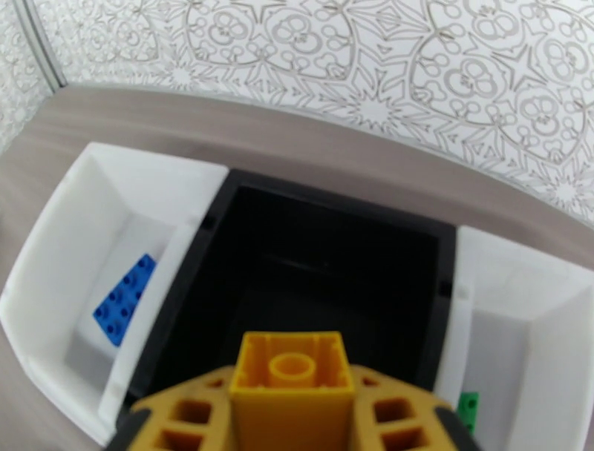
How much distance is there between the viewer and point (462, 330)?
112mm

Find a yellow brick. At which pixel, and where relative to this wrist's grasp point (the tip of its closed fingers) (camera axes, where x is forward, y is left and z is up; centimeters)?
[292,372], offset (-0.6, 0.3, 0.7)

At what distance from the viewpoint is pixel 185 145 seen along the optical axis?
28.1 cm

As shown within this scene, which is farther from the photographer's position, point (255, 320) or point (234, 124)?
point (234, 124)

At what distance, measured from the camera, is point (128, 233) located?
0.229 meters

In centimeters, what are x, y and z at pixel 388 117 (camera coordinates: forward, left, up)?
(28.9, -9.5, 11.1)

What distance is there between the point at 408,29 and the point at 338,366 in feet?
0.818

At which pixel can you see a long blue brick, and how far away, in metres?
[122, 301], 0.180 metres

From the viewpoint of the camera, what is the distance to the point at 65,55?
1.196 ft

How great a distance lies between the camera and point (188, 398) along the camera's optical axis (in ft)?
0.224

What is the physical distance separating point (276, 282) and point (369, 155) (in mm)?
140

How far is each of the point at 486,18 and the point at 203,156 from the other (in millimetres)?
277

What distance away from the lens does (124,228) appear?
0.231 meters

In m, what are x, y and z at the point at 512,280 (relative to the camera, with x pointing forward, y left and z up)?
(0.142, -0.127, -0.030)

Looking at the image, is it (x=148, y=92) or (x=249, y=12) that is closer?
(x=249, y=12)

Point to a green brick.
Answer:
[468, 405]

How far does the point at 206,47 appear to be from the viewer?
0.293 m

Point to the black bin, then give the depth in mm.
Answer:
[334,201], 145 mm

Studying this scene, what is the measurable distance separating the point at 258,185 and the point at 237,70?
22.8 centimetres

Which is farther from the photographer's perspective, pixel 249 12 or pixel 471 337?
pixel 249 12

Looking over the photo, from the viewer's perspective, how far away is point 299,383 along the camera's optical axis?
0.077 meters
